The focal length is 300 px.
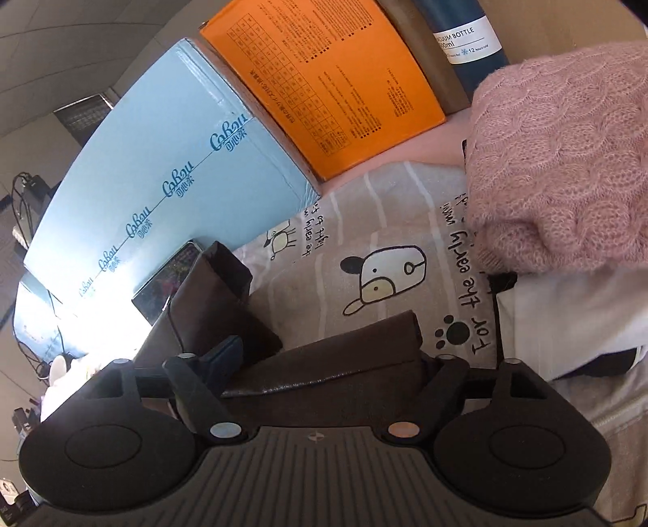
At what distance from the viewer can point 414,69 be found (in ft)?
0.909

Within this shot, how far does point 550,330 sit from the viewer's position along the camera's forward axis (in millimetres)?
85

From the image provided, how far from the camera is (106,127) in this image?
0.272 m

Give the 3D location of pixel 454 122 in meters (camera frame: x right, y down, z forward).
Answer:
(0.168, -0.178, 0.304)

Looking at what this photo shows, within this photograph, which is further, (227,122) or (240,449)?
(227,122)

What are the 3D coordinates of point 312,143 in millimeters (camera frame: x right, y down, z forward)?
(-2, -165, 369)

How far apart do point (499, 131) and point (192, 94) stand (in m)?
0.304

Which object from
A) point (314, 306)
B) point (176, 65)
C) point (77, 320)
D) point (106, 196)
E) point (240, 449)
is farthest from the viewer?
point (77, 320)

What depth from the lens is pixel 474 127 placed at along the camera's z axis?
0.434 feet

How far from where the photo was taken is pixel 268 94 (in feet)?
1.076

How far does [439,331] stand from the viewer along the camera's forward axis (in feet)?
0.488

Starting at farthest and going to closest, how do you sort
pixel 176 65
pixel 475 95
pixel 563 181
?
1. pixel 176 65
2. pixel 475 95
3. pixel 563 181

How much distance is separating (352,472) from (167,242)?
386mm

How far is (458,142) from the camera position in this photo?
0.275 m

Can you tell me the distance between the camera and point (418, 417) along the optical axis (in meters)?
0.061

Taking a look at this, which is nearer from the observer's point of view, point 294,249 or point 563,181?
point 563,181

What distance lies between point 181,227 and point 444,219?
0.311 m

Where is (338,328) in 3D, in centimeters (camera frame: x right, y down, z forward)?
(1.6, 3.8, 19.6)

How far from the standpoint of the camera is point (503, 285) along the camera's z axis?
0.442 feet

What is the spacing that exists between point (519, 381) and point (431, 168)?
198 mm

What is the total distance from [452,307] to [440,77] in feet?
0.958

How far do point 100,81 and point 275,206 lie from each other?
161.45 inches
